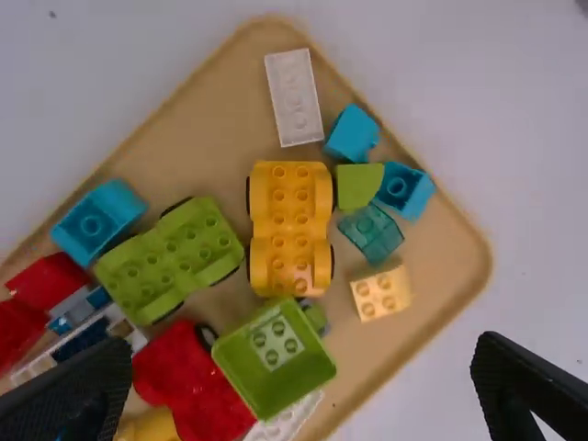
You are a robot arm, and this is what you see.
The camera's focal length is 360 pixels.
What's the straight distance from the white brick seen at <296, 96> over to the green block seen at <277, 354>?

18.6 cm

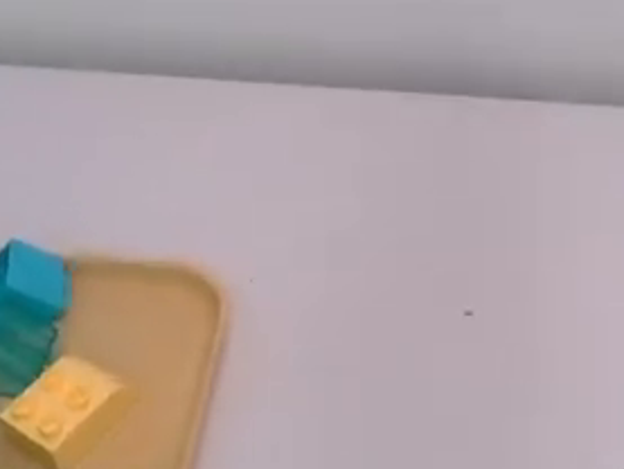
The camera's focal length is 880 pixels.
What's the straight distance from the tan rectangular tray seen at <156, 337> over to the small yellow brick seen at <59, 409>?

6.3 cm

